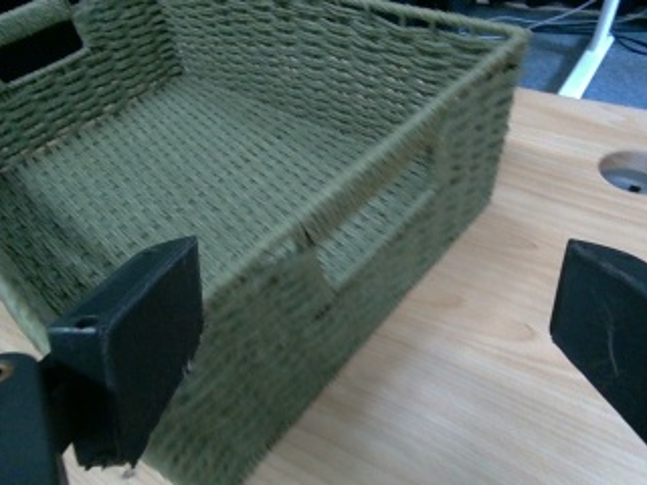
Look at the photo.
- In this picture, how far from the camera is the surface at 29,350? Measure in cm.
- 28.0cm
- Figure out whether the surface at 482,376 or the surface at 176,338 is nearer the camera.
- the surface at 176,338
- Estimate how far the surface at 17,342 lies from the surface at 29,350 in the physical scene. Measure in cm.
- 1.5cm
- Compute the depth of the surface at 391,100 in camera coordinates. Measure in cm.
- 32.1cm
